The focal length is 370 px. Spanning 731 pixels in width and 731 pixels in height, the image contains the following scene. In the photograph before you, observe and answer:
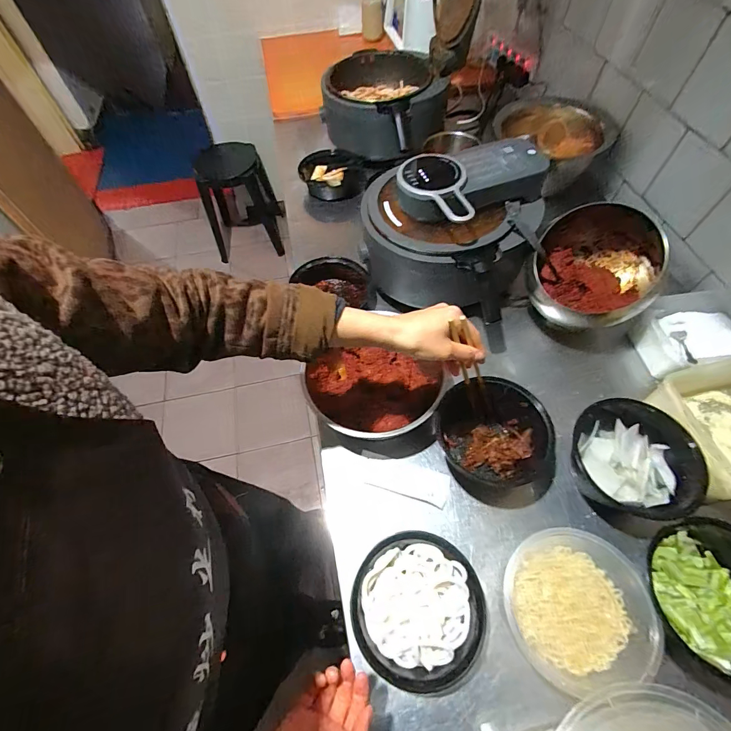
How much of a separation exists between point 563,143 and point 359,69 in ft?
1.940

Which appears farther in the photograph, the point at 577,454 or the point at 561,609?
the point at 577,454

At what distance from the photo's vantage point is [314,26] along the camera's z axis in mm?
1412

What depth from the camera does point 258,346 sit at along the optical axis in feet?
1.321

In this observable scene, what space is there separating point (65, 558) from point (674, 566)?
0.654m

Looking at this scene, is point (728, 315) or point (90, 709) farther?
point (728, 315)

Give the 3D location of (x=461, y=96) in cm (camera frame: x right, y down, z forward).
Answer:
(32.2, -89.9, 123.9)

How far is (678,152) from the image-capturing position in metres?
0.763

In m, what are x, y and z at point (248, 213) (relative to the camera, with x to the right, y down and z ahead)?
(-0.676, -0.874, 2.135)

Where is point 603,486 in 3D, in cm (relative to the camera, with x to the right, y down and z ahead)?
(34.8, 17.6, 54.2)

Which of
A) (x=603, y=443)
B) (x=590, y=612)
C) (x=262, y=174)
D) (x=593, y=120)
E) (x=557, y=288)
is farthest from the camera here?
(x=262, y=174)

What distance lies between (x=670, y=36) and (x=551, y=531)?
0.989 metres

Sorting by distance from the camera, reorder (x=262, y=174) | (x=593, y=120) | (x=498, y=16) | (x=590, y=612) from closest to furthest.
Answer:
1. (x=590, y=612)
2. (x=593, y=120)
3. (x=498, y=16)
4. (x=262, y=174)

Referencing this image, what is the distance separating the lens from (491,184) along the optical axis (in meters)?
0.637

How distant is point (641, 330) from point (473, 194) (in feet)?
1.356

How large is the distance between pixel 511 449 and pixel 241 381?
1.347m

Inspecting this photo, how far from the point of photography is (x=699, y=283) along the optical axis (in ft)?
2.493

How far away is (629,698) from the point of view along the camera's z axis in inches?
15.39

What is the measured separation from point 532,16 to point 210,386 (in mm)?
1737

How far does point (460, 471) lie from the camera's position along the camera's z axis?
603mm

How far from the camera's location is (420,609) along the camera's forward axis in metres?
0.486

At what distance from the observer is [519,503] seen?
0.574 meters
